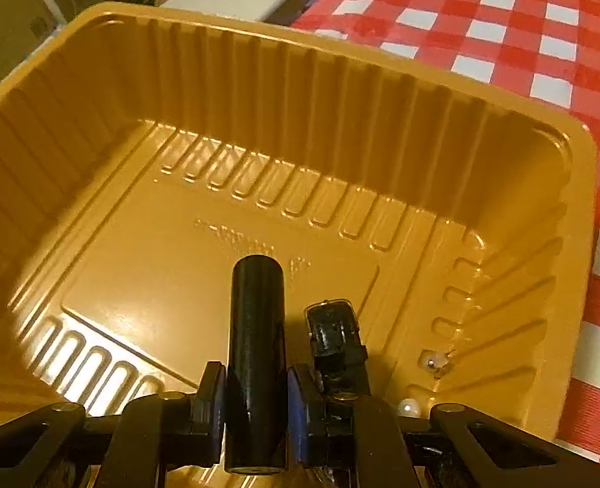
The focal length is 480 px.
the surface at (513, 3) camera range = 0.333 m
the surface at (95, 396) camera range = 0.195 m
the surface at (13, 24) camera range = 1.118 m
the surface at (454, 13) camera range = 0.336 m
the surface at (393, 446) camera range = 0.075 m
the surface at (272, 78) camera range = 0.224 m
